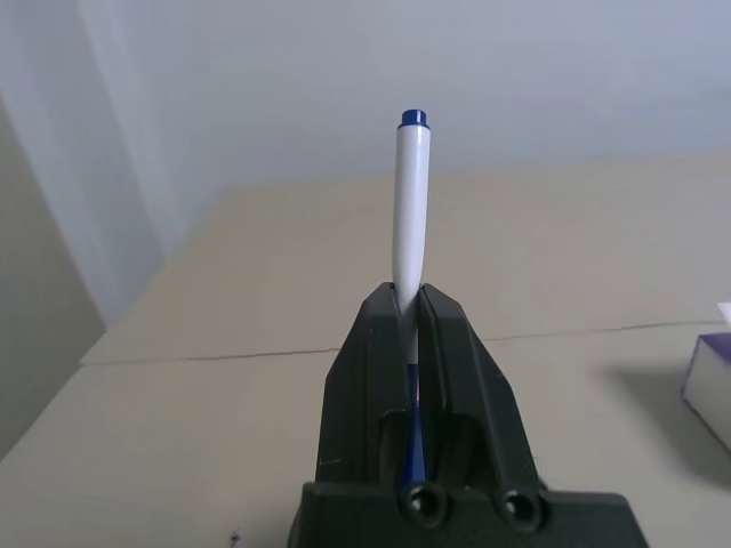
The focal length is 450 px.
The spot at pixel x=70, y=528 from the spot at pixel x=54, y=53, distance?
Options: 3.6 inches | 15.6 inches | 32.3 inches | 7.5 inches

32.3 inches

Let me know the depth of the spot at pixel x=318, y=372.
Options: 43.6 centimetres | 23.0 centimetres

43.6 centimetres

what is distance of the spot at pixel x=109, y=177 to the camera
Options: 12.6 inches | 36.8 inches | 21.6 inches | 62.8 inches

36.8 inches

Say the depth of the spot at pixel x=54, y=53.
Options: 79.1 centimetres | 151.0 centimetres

79.1 centimetres

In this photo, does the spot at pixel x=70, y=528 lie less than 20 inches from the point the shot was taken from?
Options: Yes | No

Yes

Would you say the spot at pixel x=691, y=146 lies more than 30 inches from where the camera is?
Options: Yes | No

Yes

